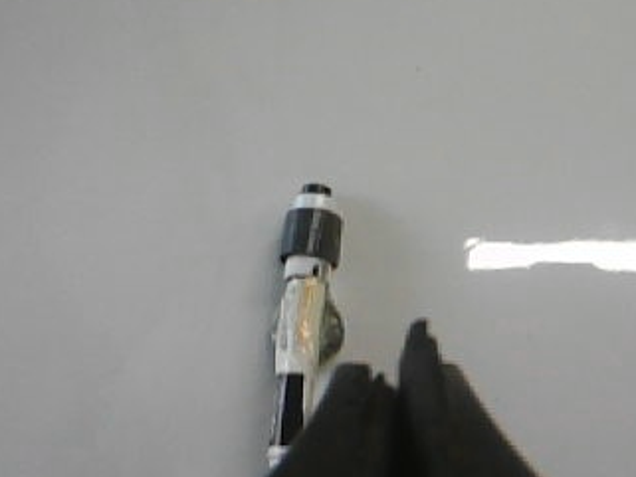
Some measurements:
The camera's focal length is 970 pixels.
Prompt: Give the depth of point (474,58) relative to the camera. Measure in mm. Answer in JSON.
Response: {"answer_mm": 414}

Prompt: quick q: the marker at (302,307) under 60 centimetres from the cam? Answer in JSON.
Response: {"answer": true}

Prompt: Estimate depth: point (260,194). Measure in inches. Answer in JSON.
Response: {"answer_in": 16.4}

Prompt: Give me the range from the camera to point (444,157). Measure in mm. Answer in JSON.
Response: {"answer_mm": 411}

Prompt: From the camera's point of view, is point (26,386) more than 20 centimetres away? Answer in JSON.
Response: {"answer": true}

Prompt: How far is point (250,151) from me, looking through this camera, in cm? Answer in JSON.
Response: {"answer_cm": 41.9}

